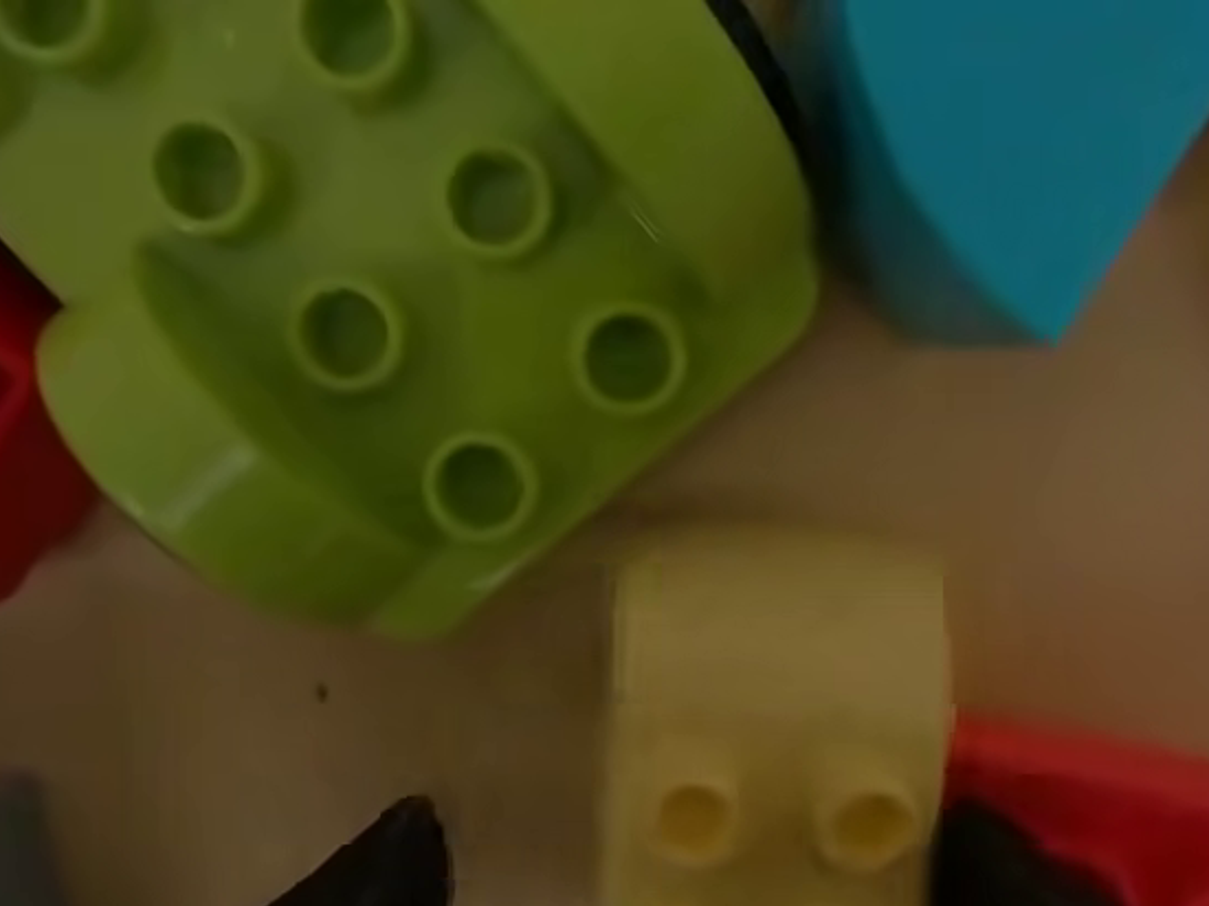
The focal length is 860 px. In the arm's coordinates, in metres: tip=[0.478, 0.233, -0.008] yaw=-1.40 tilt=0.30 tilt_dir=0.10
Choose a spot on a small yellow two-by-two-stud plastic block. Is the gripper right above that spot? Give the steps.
Small yellow two-by-two-stud plastic block: pixel (774, 660)
Going straight down, the gripper lands at: (684, 847)
Offset right in the picture ≈ 0.008 m
Offset up in the picture ≈ 0.025 m
Picture right, in the arm's axes = (cos(yaw), sin(yaw)) = (cos(-1.40), sin(-1.40)) = (0.170, -0.985)
Picture up, in the arm's axes = (-sin(yaw), cos(yaw)) = (0.985, 0.170)
Move = offset right · picture right + offset up · picture up = 0.008 · (0.170, -0.985) + 0.025 · (0.985, 0.170) = (0.026, -0.004) m
Goal = tip + move = (0.478, 0.233) + (0.026, -0.004) = (0.504, 0.229) m
Length of the move = √(0.026² + (-0.004)²) = 0.026 m
Lined up (within 0.02 m)? 0.026 ≥ 0.02, so no
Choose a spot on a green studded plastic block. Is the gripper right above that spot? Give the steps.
Green studded plastic block: pixel (407, 284)
Going straight down, the gripper lands at: (684, 847)
Offset right in the picture ≈ -0.022 m
Offset up in the picture ≈ 0.059 m
Picture right, in the arm's axes = (cos(yaw), sin(yaw)) = (cos(-1.40), sin(-1.40)) = (0.170, -0.985)
Picture up, in the arm's axes = (-sin(yaw), cos(yaw)) = (0.985, 0.170)
Move = offset right · picture right + offset up · picture up = -0.022 · (0.170, -0.985) + 0.059 · (0.985, 0.170) = (0.054, 0.032) m
Goal = tip + move = (0.478, 0.233) + (0.054, 0.032) = (0.532, 0.265) m
Length of the move = √(0.054² + 0.032²) = 0.063 m
Lined up (within 0.02 m)? 0.063 ≥ 0.02, so no
